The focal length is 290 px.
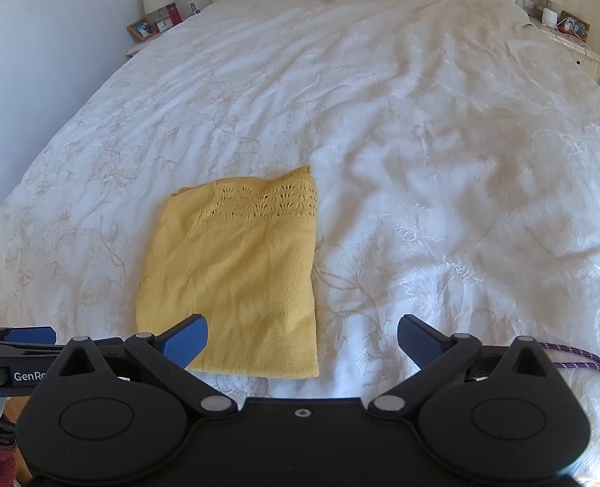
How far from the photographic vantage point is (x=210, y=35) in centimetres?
76.3

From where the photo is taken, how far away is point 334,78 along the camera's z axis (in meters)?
0.483

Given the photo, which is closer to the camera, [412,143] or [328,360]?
[328,360]

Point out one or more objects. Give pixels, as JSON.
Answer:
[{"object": "purple cord", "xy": [578, 351]}]

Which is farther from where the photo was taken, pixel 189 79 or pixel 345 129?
pixel 189 79

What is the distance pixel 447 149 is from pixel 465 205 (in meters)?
0.097

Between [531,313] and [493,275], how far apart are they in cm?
6.1

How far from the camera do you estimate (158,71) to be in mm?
677

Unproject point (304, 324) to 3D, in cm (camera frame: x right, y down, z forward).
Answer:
(0.4, 7.4, 25.6)

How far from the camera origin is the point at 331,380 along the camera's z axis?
0.782 ft

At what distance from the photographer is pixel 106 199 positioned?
0.425 metres

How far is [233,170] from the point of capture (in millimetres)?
394

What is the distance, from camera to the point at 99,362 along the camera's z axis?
2.50 inches

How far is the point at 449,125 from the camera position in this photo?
14.81 inches

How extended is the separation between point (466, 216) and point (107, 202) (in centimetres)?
54.1

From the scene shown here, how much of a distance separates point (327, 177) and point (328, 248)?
101mm

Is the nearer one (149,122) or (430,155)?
(430,155)

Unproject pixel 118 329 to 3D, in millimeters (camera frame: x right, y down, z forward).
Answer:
(-226, 105, 297)
